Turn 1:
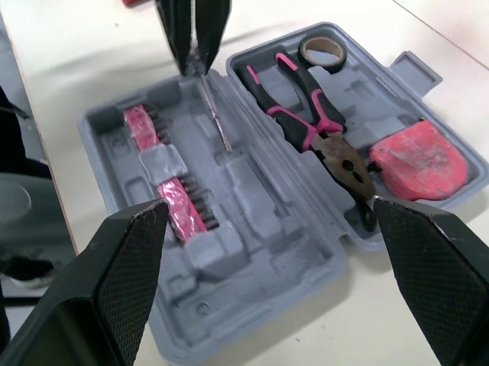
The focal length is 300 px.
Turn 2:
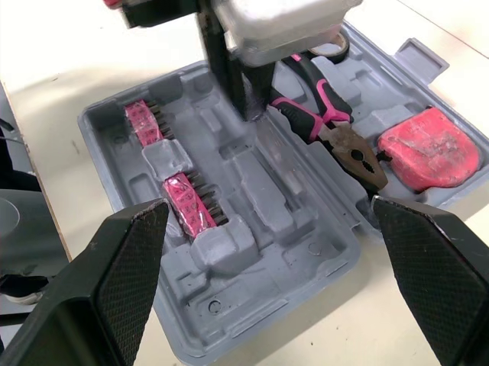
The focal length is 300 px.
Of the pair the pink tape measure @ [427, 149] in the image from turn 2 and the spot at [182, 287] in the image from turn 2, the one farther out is the pink tape measure @ [427, 149] in the image from turn 2.
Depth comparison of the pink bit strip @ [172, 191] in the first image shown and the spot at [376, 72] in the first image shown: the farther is the spot at [376, 72] in the first image shown.
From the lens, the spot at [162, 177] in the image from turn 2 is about 20.1 cm away.
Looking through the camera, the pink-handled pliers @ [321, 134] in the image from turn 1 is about 23.4 cm away.
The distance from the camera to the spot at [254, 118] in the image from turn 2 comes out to 21.4 cm.
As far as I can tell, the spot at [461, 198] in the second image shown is 19.2 cm from the camera.
